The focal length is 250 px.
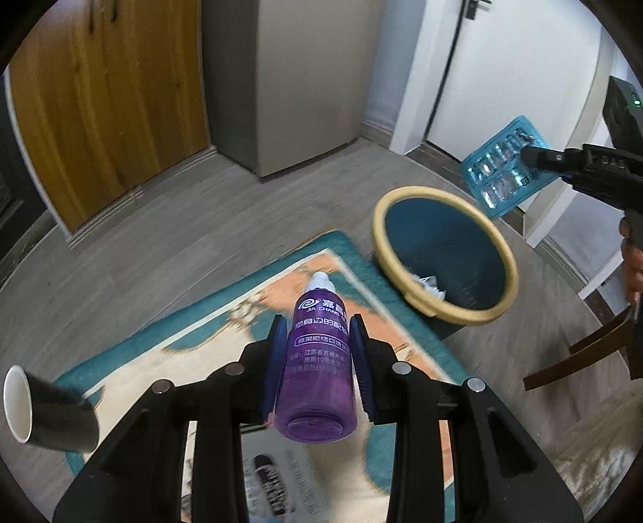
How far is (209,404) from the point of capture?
0.060 meters

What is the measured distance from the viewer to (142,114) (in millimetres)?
485

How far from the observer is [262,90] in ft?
1.744

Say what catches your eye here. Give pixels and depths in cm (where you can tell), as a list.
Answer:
- black paper cup [44,414]
- chair leg [579,358]
- purple bottle [320,370]: 9.0 cm
- printed leaflet [281,479]
- pack [504,167]: 16.6 cm

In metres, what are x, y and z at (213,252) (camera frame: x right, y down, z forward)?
(-0.272, -0.028, 0.605)

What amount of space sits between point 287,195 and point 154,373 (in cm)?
65.4

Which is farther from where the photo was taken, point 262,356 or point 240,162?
point 240,162

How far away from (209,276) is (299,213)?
1.041ft

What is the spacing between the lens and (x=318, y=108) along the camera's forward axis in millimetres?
724

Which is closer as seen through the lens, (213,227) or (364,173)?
(213,227)

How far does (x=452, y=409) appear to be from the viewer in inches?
2.51

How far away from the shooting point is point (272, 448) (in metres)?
0.172

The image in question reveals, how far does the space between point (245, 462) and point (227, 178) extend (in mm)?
837

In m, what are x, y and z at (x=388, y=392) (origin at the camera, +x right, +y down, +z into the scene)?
(0.023, 0.042, 0.071)

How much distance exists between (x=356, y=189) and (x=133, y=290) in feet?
2.494

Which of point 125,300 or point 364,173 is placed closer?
point 125,300

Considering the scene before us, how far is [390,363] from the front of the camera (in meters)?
0.083

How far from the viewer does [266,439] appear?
0.583 ft
